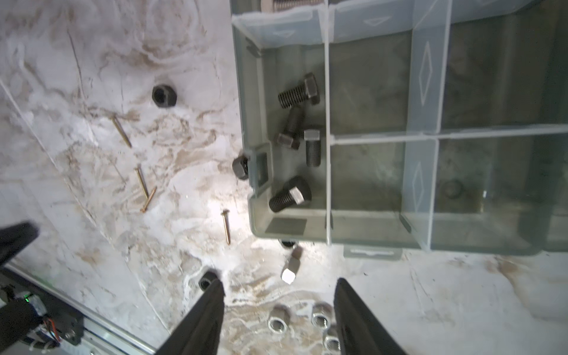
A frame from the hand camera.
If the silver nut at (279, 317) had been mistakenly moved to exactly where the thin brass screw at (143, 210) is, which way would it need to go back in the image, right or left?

right

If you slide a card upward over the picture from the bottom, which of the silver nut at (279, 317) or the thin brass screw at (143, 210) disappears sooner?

the silver nut

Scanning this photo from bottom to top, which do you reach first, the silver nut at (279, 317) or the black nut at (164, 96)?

the silver nut

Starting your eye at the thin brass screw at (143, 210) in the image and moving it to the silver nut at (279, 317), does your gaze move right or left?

right

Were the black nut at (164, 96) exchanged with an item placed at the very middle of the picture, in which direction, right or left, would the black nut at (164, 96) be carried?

right

